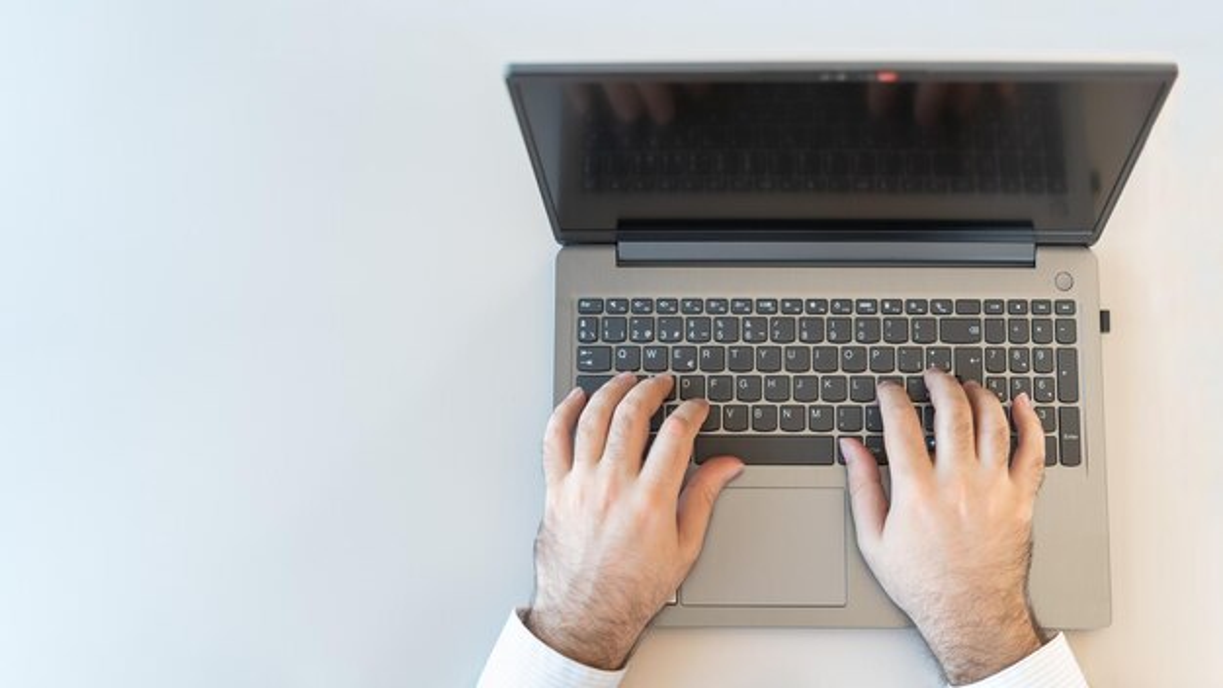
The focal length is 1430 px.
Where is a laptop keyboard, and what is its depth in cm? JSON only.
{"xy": [833, 364], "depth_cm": 93.5}
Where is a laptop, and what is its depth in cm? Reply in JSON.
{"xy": [843, 286], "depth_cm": 94.2}
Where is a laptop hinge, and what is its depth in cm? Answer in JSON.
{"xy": [827, 253], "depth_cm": 94.3}
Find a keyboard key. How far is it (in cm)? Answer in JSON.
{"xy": [766, 448], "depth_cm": 92.8}
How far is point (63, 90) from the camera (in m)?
1.008
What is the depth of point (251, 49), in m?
1.004
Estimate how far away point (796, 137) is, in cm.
84.7
